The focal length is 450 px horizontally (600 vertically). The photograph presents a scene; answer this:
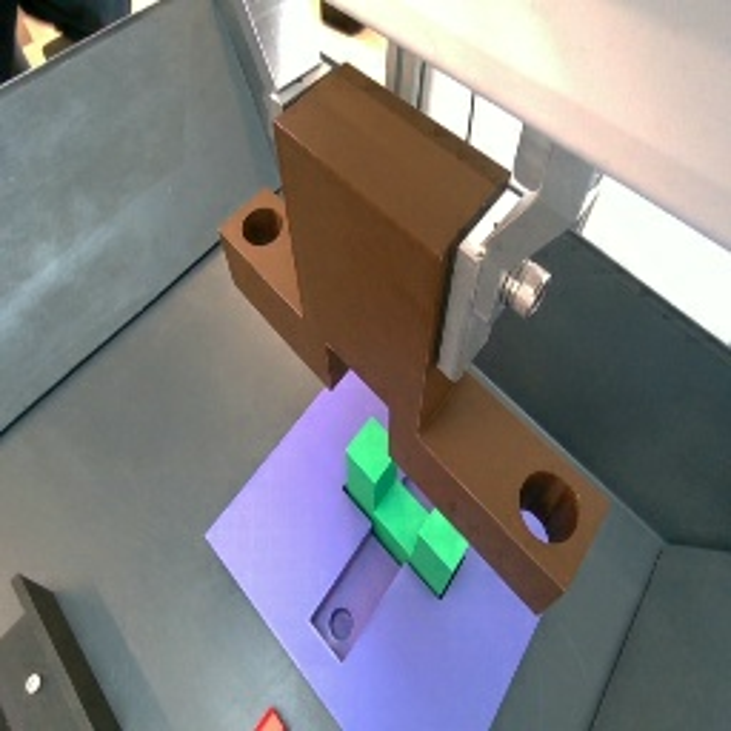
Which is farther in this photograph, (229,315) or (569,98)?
(229,315)

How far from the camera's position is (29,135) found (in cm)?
45.5

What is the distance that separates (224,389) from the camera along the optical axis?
1.572ft

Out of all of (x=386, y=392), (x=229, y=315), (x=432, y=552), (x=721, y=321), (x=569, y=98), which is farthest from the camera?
(x=229, y=315)

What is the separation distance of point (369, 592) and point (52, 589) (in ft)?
0.930

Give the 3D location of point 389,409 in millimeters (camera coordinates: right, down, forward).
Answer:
(12, 12, 166)

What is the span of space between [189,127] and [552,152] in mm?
545

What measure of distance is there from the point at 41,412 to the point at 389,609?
0.393m

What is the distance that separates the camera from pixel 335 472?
38.5cm

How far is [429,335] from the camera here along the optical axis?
12.2cm

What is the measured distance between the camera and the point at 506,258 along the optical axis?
103mm

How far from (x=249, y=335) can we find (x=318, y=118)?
1.314ft

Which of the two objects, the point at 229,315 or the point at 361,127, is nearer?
the point at 361,127

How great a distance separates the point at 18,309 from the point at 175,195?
18.8 centimetres

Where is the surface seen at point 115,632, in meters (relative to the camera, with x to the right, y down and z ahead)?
(-0.208, 0.173, 0.380)

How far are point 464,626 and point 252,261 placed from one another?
261 millimetres

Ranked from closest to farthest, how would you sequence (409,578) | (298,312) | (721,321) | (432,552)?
(298,312) → (432,552) → (409,578) → (721,321)

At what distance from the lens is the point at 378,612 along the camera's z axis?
339 mm

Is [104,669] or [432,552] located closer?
[432,552]

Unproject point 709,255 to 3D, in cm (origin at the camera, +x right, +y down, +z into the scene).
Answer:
(29.1, -6.8, 36.5)

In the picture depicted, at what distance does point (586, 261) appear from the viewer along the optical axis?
379 millimetres

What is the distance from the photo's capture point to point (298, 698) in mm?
362

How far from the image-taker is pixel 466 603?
34.2 centimetres
